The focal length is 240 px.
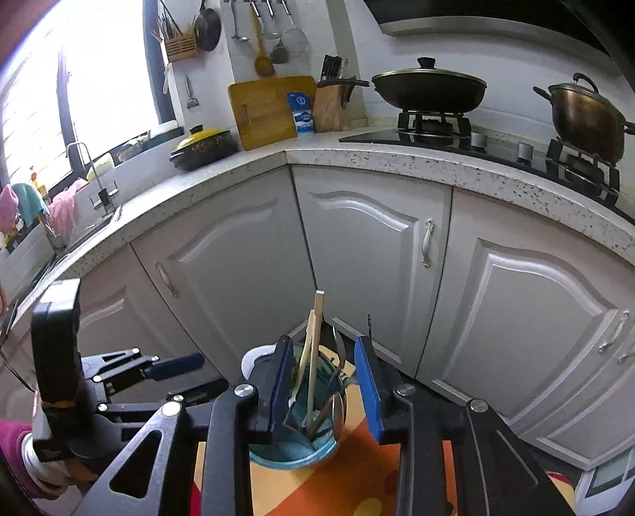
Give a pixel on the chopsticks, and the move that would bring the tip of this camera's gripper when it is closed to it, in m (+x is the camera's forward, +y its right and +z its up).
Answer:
[315, 349], offset (0.091, -0.005, -0.027)

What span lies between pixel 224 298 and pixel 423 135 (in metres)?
0.693

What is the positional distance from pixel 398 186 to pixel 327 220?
0.261 metres

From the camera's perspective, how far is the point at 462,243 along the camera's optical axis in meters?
0.393

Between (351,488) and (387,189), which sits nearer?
(351,488)

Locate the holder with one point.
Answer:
(293,453)

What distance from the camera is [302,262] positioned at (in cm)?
82.6

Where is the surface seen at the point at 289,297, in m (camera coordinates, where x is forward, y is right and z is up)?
(0.848, -0.106, -0.054)

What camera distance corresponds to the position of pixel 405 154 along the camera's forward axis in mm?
361

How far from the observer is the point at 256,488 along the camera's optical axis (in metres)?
0.229

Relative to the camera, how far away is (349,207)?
1.853 ft

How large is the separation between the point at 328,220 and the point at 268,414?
2.023 ft

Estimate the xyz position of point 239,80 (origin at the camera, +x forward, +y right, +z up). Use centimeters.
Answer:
(63.5, -29.3, 73.5)

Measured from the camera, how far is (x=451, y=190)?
13.94 inches

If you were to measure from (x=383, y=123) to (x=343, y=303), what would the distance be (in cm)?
78.8

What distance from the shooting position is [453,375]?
1.952 ft

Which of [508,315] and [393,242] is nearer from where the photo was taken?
[508,315]

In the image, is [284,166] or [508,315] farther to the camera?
[284,166]

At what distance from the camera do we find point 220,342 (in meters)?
0.707
